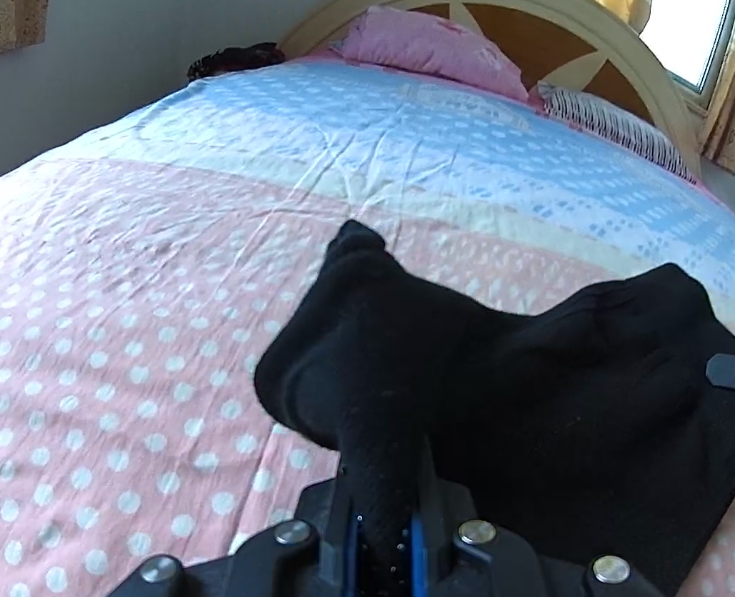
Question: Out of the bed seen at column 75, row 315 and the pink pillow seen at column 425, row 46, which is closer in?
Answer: the bed

